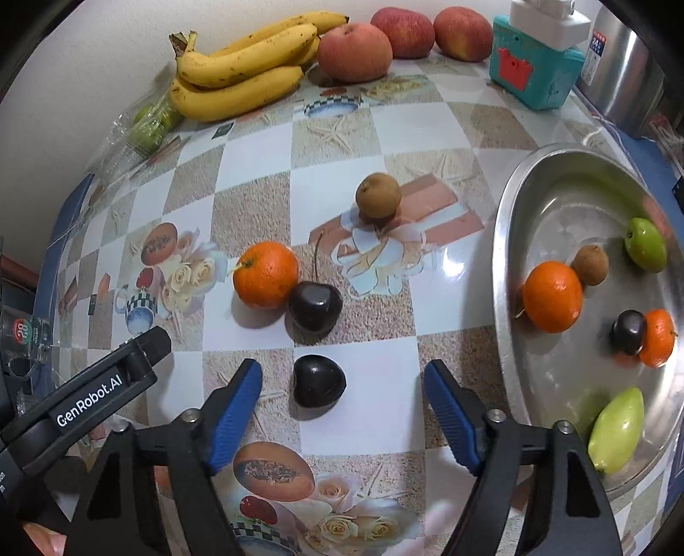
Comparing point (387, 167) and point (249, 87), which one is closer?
point (387, 167)

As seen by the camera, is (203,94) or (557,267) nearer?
(557,267)

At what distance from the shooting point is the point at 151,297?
0.174m

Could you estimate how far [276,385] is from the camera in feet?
0.449

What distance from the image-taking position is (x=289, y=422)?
0.130 metres

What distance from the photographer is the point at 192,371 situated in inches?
5.89

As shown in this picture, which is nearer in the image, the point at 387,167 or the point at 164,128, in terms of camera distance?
the point at 387,167

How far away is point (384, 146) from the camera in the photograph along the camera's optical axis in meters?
0.162

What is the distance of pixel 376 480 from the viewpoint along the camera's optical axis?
4.43 inches

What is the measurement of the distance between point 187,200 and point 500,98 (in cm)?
30.2

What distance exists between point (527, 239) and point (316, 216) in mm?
130

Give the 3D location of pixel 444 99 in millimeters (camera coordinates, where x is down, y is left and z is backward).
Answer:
(-167, -89, -166)

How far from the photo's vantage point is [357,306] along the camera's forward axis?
0.458ft

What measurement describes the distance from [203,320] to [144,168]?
0.804 feet

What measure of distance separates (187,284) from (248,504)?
0.515 feet

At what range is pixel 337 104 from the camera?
7.20 inches

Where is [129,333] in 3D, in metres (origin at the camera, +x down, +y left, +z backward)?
(0.034, 0.184, -0.172)

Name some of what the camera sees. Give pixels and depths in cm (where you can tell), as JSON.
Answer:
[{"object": "dark cherry", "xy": [318, 381], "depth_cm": 11.4}, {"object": "teal toy", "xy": [530, 73]}, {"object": "brown fruit", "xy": [379, 198], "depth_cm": 13.0}, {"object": "orange", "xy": [266, 274], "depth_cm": 12.4}, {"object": "stemmed cherry", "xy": [315, 307], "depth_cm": 12.5}, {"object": "steel plate", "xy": [508, 205], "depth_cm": 10.4}]
